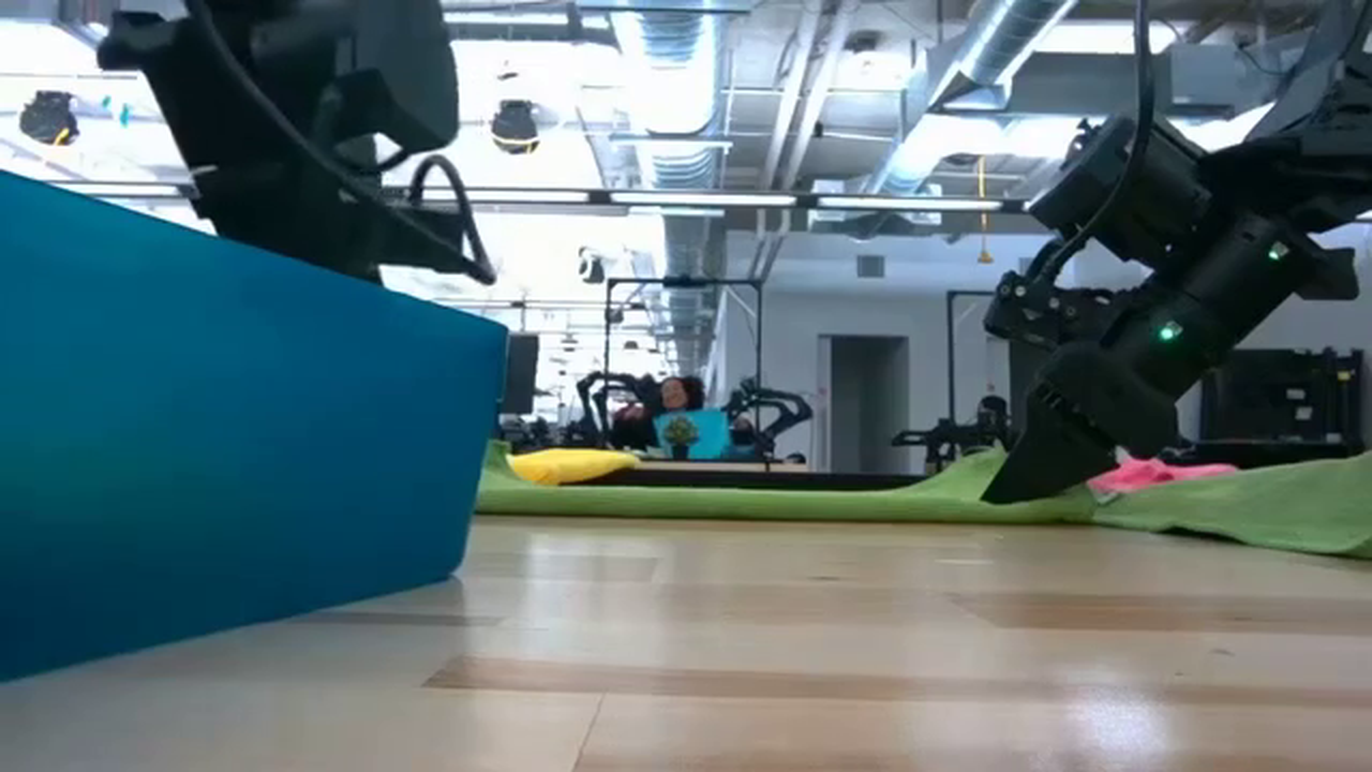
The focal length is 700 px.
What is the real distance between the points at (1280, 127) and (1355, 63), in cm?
4.1
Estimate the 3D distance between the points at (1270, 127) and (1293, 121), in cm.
2.1
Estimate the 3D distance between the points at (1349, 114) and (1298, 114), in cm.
2.5
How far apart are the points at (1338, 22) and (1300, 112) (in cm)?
6.4
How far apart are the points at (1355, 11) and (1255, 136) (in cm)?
7.0
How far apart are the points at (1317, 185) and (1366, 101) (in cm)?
4.8
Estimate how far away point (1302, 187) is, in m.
0.35
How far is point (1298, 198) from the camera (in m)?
0.36
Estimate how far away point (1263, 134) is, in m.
0.40
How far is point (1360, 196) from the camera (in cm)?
35.0
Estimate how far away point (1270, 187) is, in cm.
37.0
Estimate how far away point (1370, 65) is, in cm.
36.5
